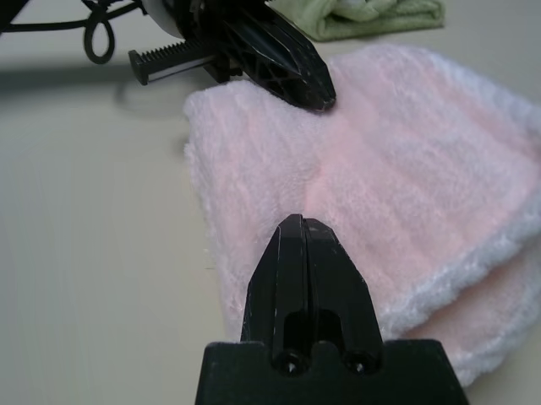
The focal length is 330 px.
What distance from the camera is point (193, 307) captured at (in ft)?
0.458

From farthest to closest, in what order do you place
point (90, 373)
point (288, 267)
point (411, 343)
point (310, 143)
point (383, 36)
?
point (383, 36), point (310, 143), point (90, 373), point (288, 267), point (411, 343)

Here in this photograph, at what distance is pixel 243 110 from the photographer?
6.74 inches

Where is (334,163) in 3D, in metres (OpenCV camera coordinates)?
(0.029, -0.017, 0.143)

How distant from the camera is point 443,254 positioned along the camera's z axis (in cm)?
10.6

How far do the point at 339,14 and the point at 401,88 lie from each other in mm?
222

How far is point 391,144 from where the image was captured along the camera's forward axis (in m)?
0.139

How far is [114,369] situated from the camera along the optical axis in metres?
0.122

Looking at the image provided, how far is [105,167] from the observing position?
0.634ft

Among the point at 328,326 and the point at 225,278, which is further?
the point at 225,278

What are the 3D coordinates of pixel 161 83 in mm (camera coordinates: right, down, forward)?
(-83, -93, 260)

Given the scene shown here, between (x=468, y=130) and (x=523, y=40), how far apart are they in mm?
342

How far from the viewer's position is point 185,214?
17.3 cm

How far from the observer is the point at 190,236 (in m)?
0.164

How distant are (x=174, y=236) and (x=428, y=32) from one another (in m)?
0.363

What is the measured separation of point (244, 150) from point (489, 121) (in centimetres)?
10.1

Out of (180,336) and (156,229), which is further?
(156,229)

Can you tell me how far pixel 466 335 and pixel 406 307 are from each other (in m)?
0.030

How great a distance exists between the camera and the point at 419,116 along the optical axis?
14.1cm

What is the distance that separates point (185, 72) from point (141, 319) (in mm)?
208

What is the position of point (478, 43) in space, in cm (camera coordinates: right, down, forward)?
(22.3, -16.9, 34.7)

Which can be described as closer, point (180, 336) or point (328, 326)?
point (328, 326)

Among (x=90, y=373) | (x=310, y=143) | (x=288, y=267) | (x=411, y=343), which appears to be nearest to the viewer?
(x=411, y=343)
